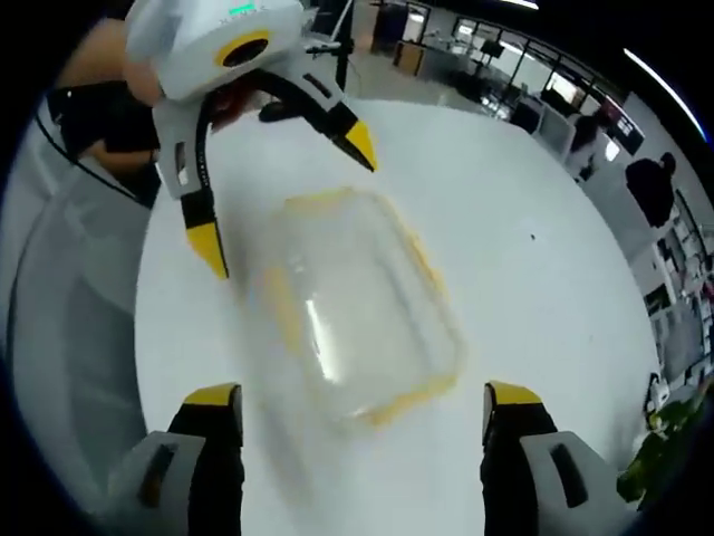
I want to know how far the surface at (402, 137) is from the camera. Measure in centimetres. Answer in JSON.
=> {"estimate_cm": 40.6}
Pick the nearer of the surface at (298, 255) and the surface at (252, 322). Answer in JSON.
=> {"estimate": "surface at (252, 322)"}
I want to know how far the surface at (480, 239) is from the camera. Measure in centimetres. Answer in JSON.
=> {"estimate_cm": 29.5}
Estimate how far the surface at (421, 398) lies from the surface at (304, 207) in the physical scene. Measure in centimetres. Answer in JSON.
=> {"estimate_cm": 25.0}
